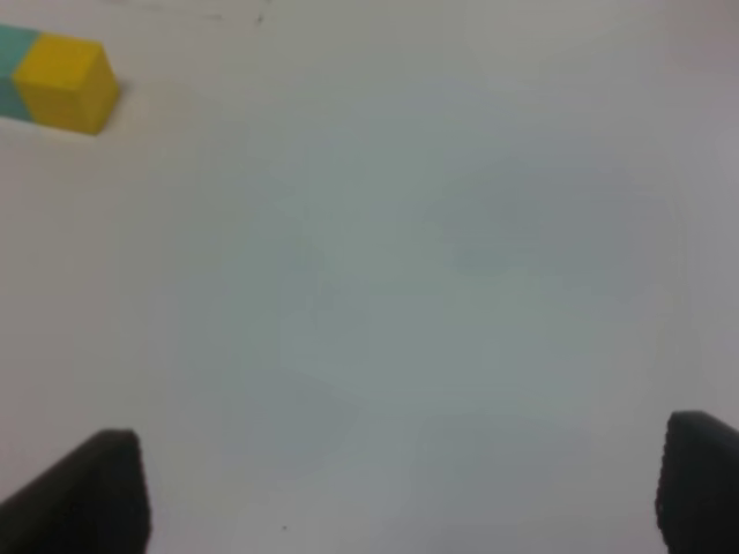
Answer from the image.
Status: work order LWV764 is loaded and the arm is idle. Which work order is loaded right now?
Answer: LWV764
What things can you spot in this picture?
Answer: A yellow block, a teal block, two dark gripper fingers and a pale surface.
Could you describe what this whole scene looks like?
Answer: The view looks onto a mostly bare, pale grayish-white surface with a few small dark marks. A yellow block sits beside a teal one at the upper left, with the teal one cut off by the edge of the photo. Two dark, blurry gripper fingers poke in at the lower left and lower right corners.
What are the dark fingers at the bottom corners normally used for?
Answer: Gripping and picking up objects.
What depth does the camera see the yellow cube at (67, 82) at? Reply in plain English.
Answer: About 0.412 meters.
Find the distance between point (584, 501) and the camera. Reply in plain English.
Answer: 0.339 meters, roughly.
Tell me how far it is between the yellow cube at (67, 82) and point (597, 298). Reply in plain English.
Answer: Best guess: 0.329 meters.
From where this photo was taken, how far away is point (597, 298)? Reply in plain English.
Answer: 0.399 meters from the camera.
